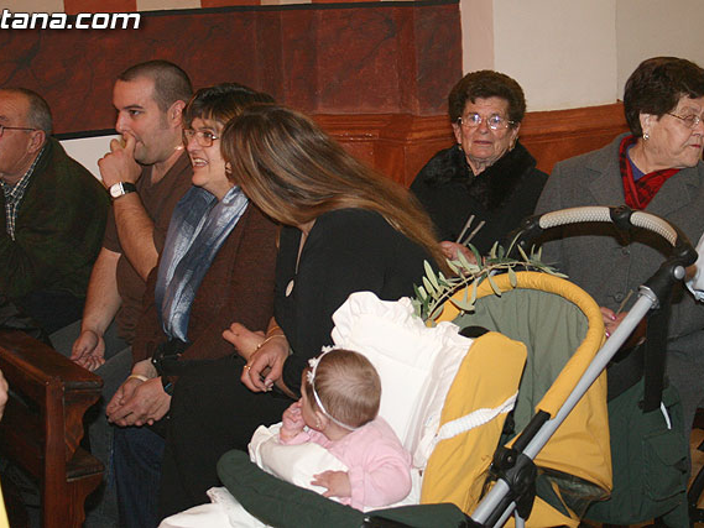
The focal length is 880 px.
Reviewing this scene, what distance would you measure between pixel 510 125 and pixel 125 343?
174 cm

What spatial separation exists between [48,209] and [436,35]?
1993mm

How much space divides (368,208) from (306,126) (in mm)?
323

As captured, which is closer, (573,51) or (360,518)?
(360,518)

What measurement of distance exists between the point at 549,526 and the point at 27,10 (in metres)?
3.53

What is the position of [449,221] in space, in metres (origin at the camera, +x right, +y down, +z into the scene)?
(0.38, -0.16, 3.42)

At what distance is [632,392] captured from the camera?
7.31 feet

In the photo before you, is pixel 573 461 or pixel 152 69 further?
pixel 152 69

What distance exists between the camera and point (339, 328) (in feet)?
6.82

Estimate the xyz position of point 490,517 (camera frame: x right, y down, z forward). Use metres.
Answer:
(0.29, 0.53, 1.86)

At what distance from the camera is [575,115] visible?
13.9ft

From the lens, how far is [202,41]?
4.75m

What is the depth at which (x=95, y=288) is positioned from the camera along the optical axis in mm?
3487

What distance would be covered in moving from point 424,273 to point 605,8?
7.86 ft

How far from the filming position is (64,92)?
14.6 feet

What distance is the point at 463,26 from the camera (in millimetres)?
4242

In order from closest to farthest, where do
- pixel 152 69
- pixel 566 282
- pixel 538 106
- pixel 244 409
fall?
pixel 566 282 → pixel 244 409 → pixel 152 69 → pixel 538 106

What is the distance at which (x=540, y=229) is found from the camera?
235cm

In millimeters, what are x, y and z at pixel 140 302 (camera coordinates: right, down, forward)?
(-810, 147, 3379)

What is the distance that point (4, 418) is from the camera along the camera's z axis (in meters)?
2.56

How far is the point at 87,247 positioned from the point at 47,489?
1.57 m

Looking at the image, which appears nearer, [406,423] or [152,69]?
[406,423]

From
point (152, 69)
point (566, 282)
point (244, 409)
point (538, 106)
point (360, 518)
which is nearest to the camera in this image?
point (360, 518)
